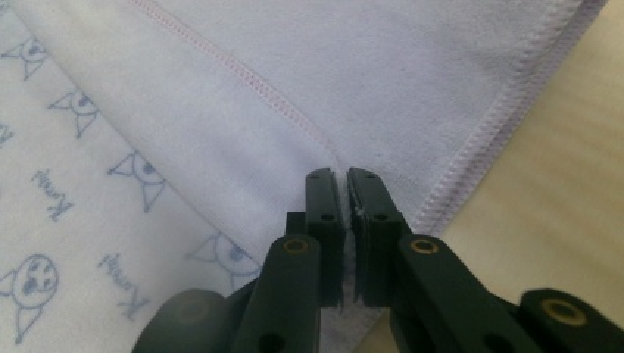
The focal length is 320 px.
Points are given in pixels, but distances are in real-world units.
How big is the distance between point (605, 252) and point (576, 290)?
1.8cm

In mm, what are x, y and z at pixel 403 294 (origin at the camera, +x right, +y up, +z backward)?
(21, -27, -73)

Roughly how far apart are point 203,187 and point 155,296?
0.129 feet

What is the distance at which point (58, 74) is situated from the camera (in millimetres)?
167

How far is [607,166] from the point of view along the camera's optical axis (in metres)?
0.124

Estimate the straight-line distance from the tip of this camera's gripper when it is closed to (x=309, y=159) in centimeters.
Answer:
1.9

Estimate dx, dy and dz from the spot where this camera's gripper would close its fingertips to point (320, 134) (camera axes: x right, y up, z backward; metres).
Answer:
(-0.005, 0.025, -0.013)

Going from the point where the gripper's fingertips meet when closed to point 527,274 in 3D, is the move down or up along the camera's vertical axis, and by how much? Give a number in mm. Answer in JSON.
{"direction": "down", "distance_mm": 27}

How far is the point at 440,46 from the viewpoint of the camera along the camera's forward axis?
0.129 metres

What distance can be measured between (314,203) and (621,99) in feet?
0.457

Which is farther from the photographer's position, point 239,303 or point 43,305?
point 43,305

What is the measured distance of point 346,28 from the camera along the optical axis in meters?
0.148

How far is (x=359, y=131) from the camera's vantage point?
12.4cm

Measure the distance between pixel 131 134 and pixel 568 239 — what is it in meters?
0.181

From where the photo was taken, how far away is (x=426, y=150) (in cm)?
11.3

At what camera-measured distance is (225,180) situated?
4.65 inches

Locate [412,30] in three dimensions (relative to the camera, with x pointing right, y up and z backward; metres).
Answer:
(0.044, 0.063, -0.137)

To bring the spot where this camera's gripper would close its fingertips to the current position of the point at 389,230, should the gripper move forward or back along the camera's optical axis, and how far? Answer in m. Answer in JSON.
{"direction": "back", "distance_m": 0.036}

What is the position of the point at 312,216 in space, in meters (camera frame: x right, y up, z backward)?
(0.001, -0.010, -0.079)

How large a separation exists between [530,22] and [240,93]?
0.115 m

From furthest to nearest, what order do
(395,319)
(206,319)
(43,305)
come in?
1. (43,305)
2. (395,319)
3. (206,319)

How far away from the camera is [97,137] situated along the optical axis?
142 mm

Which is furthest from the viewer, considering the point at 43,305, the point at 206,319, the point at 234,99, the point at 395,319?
the point at 234,99

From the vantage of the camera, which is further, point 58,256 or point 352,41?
point 352,41

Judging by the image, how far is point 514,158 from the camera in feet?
0.422

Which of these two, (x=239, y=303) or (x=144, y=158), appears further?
(x=144, y=158)

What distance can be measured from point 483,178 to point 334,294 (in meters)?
0.075
